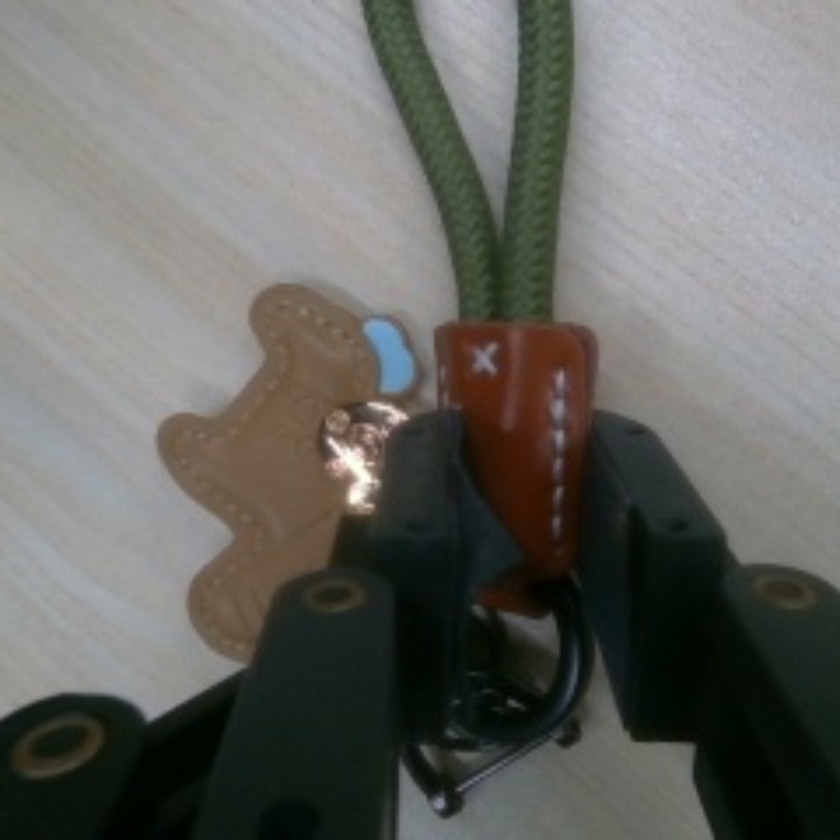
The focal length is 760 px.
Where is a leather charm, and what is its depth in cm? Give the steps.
Pixel: (516, 369)
Opposite edges: (516, 323), (516, 610)
Apparent span = 610 - 323 = 287 px
Physical span ≈ 3.4 cm
Depth = focal length · physical span / apparent span = 760 · 3.4 / 287 = 9.0 cm
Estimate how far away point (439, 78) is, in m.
0.11
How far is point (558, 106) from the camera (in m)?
0.10
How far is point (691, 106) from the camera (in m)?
0.10
